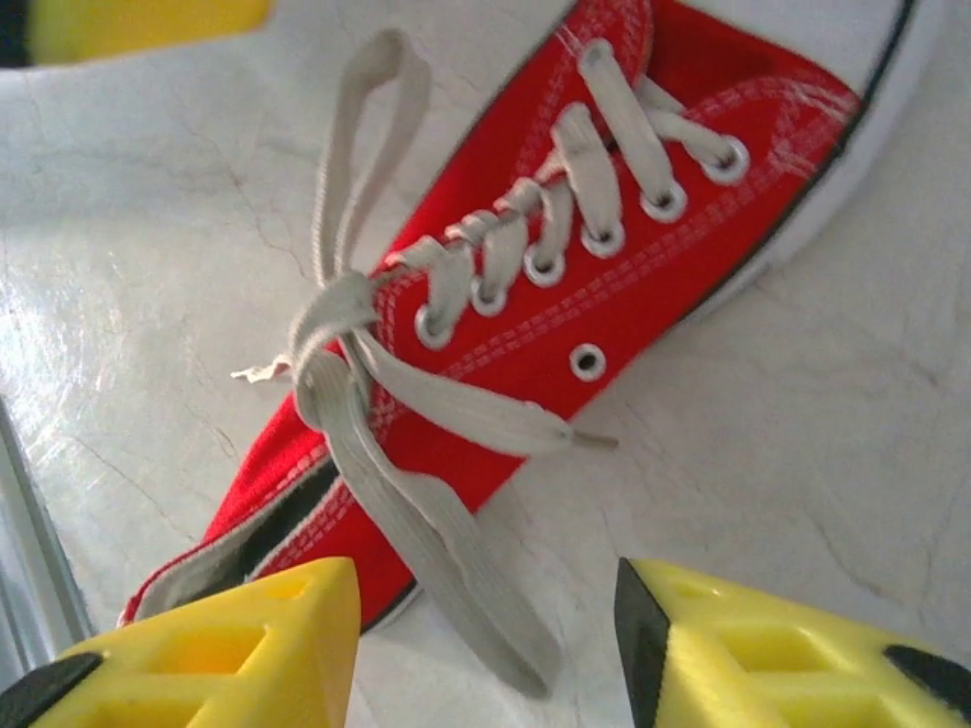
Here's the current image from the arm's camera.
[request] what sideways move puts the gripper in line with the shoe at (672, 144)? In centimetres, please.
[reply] 4.2 cm right
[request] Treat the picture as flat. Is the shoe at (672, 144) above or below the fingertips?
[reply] above
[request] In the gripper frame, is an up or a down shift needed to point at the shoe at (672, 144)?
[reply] up
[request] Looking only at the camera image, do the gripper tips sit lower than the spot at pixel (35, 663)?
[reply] no
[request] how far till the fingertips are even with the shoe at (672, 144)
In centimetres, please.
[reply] 7.4 cm
